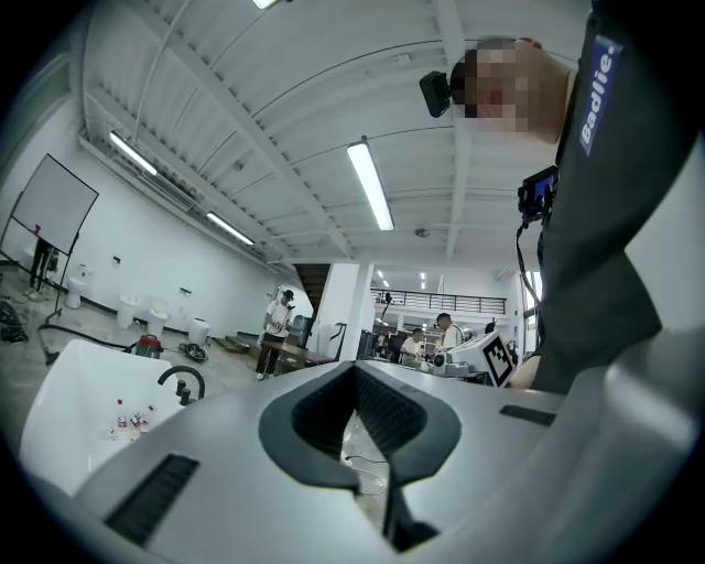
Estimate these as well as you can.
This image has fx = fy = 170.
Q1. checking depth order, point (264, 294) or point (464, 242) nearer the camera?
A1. point (464, 242)

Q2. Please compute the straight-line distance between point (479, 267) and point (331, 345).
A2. 11.3 feet

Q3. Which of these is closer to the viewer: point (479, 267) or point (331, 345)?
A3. point (479, 267)

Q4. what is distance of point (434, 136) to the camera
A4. 3.8 feet

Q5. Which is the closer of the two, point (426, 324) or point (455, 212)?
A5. point (455, 212)

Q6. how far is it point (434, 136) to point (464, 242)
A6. 6.4 feet

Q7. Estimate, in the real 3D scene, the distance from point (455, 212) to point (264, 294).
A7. 18.6 feet

